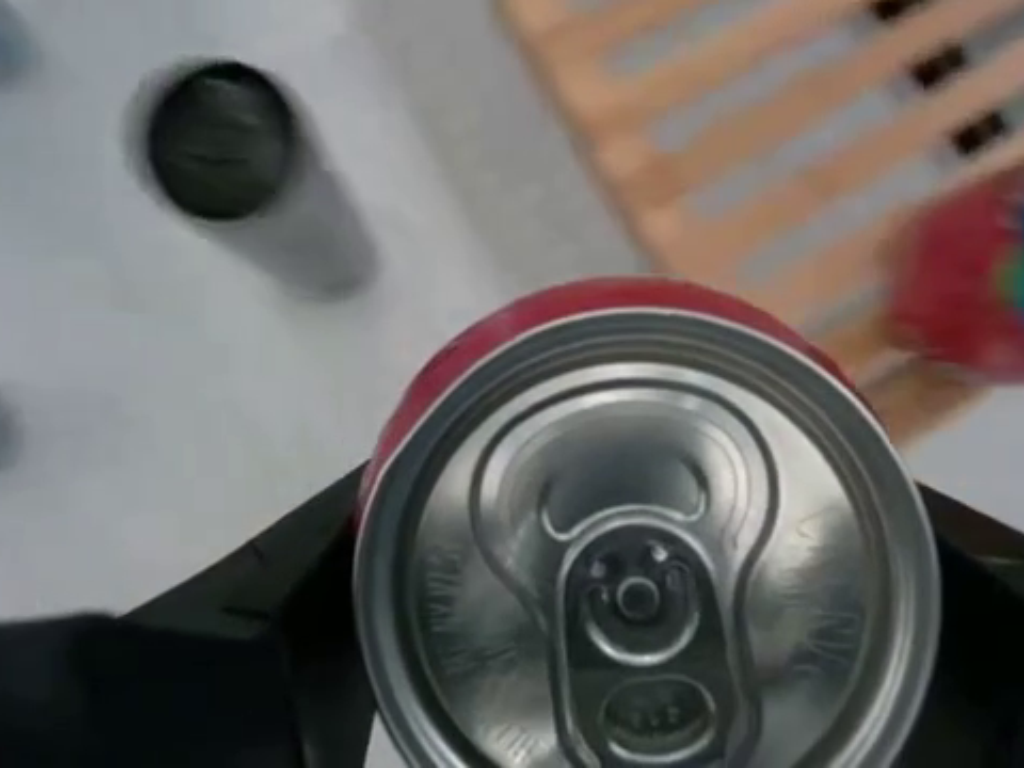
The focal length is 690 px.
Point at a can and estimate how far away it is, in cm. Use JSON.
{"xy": [649, 600], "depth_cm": 6.8}
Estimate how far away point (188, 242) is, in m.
0.374
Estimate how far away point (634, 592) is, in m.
0.069
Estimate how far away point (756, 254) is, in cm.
23.1
